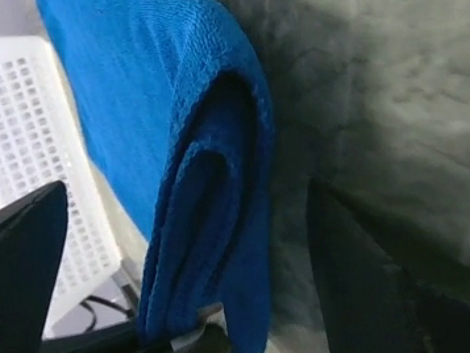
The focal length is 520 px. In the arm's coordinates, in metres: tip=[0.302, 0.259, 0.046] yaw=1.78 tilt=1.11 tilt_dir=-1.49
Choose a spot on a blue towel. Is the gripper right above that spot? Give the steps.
Blue towel: pixel (162, 67)
Going straight down, the gripper lands at: (286, 157)
Gap right in the picture ≈ -0.064 m
Gap up in the picture ≈ -0.004 m
Picture right, in the arm's axes = (cos(yaw), sin(yaw)) = (cos(1.78), sin(1.78)) = (-0.208, 0.978)
Picture up, in the arm's axes = (-sin(yaw), cos(yaw)) = (-0.978, -0.208)
Move = gap right × picture right + gap up × picture up = -0.064 × (-0.208, 0.978) + (-0.004) × (-0.978, -0.208) = (0.017, -0.062) m
New position = tip + move = (0.302, 0.259) + (0.017, -0.062) = (0.319, 0.197) m
Distance to move = √(0.017² + (-0.062)²) = 0.064 m
Lined up (within 0.02 m)? 0.064 ≥ 0.02, so no
